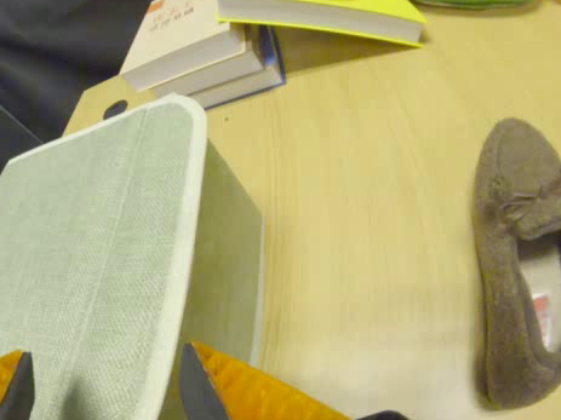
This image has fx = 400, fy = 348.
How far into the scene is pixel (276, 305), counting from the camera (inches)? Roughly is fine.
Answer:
I'd say 13 in.
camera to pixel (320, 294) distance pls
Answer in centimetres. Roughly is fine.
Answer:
About 32 cm from the camera.
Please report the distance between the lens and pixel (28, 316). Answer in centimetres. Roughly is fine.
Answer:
I'd say 17 cm.
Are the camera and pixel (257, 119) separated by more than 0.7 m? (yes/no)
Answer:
no
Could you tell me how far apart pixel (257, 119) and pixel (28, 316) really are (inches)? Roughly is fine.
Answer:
I get 16 in.
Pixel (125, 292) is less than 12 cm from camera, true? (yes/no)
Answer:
no
